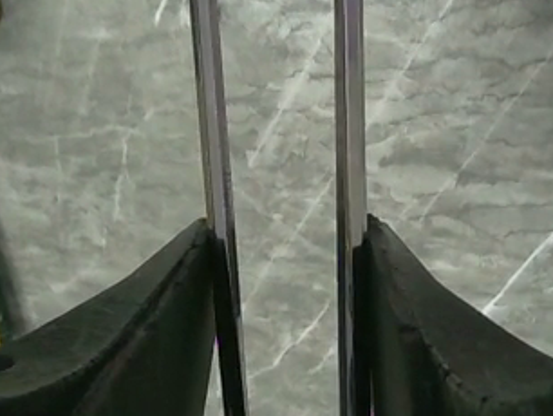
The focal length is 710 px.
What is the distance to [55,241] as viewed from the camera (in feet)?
1.128

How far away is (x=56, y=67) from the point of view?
0.910 ft

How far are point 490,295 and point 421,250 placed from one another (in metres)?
0.032

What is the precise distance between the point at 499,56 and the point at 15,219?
0.783 ft

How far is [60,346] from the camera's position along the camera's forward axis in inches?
3.39

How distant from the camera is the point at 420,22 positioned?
21.4 cm

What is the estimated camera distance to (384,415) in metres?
0.104

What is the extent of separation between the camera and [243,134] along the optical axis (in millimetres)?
265

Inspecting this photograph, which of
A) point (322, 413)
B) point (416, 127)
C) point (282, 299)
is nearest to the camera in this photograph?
point (416, 127)

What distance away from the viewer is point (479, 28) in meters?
0.208

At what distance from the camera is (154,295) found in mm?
104

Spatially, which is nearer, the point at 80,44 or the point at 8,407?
the point at 8,407

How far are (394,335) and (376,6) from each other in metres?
0.149

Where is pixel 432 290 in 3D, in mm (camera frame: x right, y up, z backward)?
(23, -12, -104)

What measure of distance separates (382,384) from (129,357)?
0.131 ft

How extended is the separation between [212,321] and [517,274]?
15.7cm

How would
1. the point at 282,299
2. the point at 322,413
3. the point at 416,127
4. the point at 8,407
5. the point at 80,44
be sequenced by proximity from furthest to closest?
the point at 322,413, the point at 282,299, the point at 80,44, the point at 416,127, the point at 8,407

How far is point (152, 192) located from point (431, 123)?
12.4 cm

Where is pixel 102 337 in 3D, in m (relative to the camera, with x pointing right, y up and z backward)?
(-0.021, -0.015, -0.089)

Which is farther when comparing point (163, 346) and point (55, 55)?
point (55, 55)

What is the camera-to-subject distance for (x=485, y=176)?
0.784 ft

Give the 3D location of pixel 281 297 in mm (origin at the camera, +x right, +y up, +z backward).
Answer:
(2, -38, -312)

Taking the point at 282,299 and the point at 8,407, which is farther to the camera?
the point at 282,299
